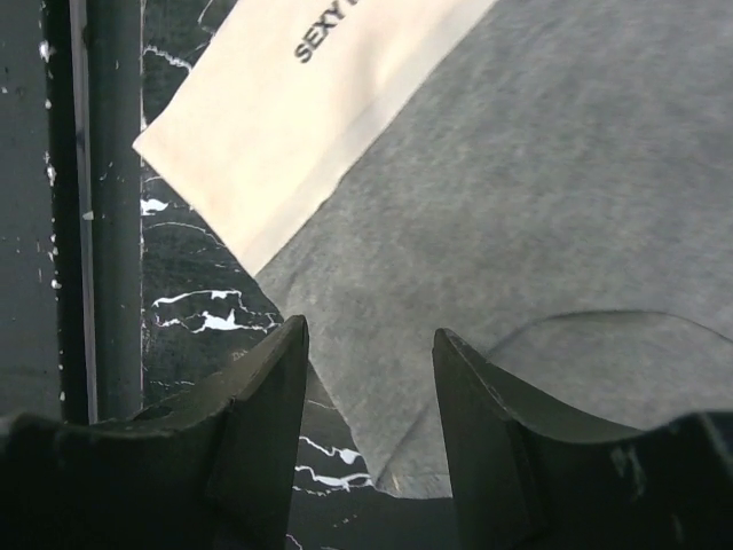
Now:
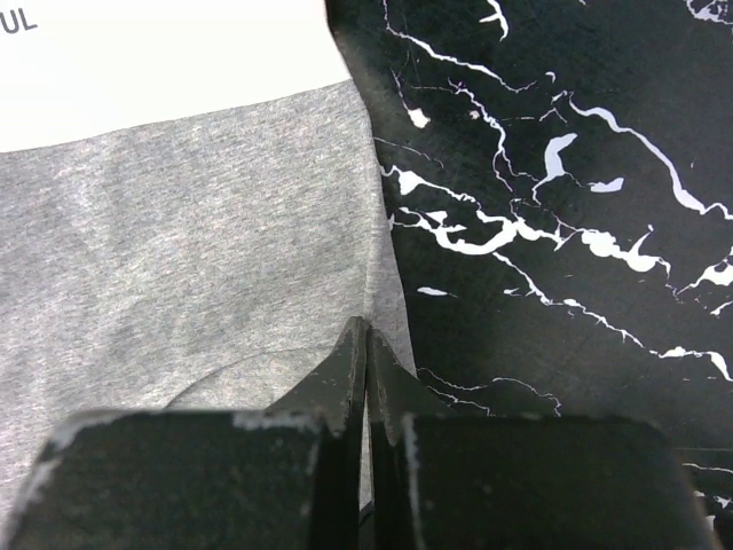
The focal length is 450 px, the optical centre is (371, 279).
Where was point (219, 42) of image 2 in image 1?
out of view
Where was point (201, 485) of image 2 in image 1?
on the gripper
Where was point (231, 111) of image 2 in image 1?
out of view
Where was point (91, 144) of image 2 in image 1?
out of view
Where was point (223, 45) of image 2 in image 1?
out of view
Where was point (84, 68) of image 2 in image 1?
out of view
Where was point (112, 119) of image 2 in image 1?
out of view
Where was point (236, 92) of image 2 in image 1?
out of view
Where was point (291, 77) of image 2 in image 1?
out of view
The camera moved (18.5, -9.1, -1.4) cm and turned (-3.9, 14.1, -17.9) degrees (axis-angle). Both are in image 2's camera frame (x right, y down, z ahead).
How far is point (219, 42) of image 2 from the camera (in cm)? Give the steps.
Match in image 1: out of view, so can't triangulate
Depth ≈ 14.2 cm
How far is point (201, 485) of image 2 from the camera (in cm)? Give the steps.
Match in image 1: it moves with the camera, so can't triangulate
Depth ≈ 3.0 cm
